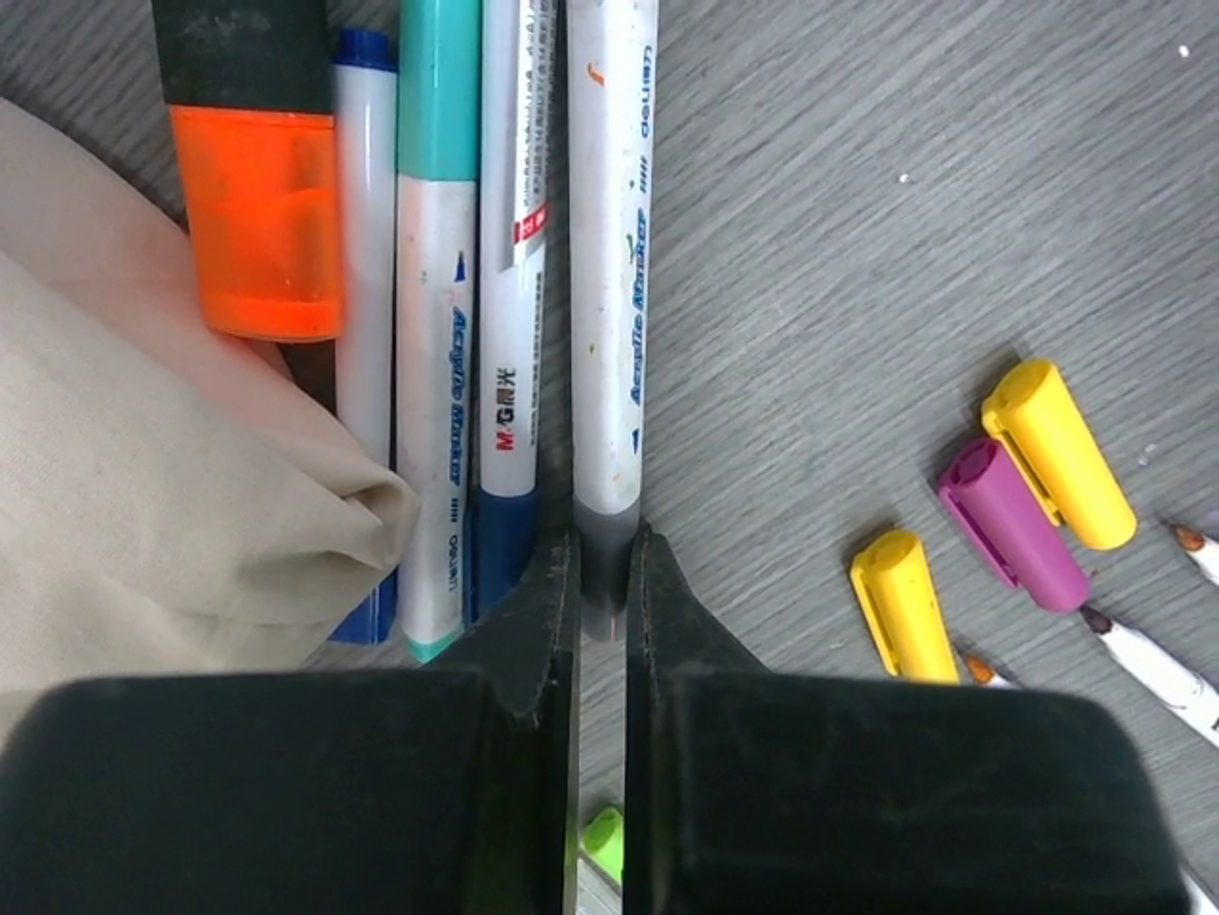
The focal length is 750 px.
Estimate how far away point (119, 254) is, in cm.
10.9
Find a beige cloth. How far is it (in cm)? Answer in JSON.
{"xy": [197, 523], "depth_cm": 9.2}
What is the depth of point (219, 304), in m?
0.112
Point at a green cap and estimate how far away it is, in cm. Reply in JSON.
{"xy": [602, 833], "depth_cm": 17.8}
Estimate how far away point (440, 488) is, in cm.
13.2
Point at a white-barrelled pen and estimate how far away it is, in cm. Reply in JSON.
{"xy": [612, 37], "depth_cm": 10.3}
